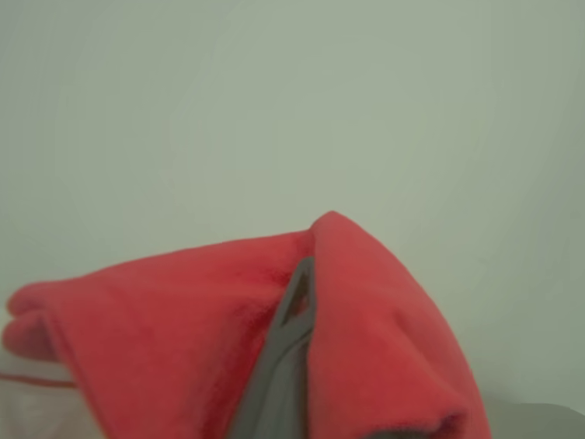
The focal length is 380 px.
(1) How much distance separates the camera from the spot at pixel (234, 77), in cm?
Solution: About 44.9 cm
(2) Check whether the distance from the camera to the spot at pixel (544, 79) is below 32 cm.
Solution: No
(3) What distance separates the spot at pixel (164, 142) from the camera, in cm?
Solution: About 46.1 cm
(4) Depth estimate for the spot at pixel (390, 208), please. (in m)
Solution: About 0.558 m
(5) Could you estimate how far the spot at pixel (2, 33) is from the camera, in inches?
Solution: About 15.2 in
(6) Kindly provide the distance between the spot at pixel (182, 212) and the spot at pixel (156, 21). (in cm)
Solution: About 21.6 cm
